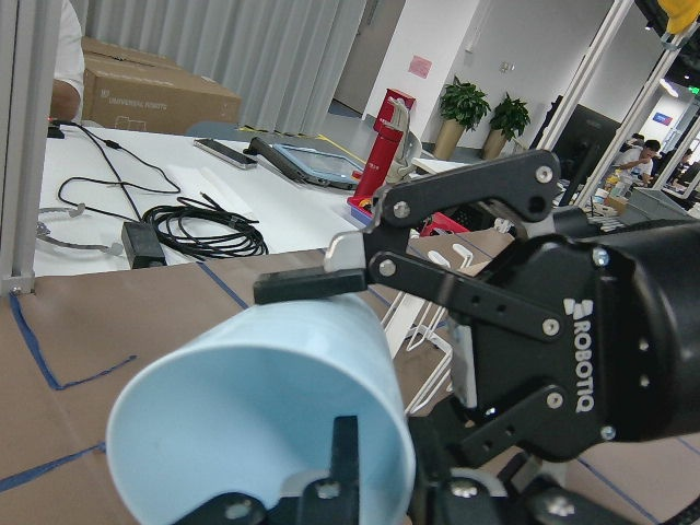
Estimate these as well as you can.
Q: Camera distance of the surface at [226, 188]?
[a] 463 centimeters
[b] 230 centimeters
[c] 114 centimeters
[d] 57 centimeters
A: [c] 114 centimeters
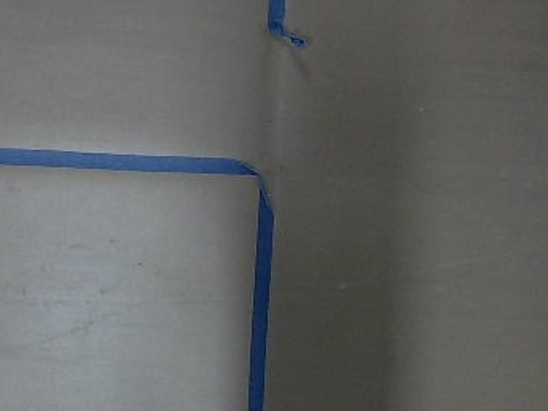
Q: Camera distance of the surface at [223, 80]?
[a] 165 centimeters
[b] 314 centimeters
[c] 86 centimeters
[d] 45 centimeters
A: [d] 45 centimeters
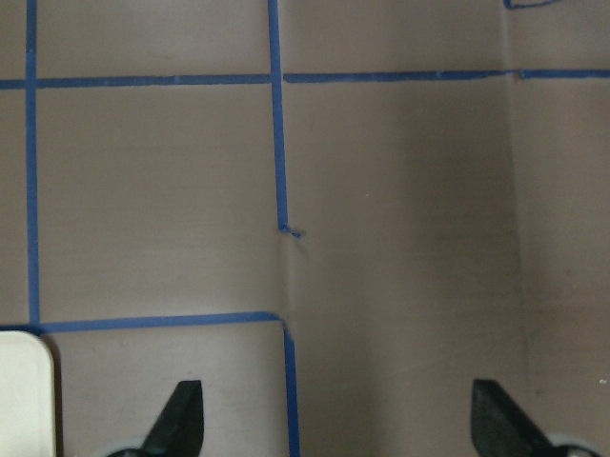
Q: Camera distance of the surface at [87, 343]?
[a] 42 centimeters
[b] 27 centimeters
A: [a] 42 centimeters
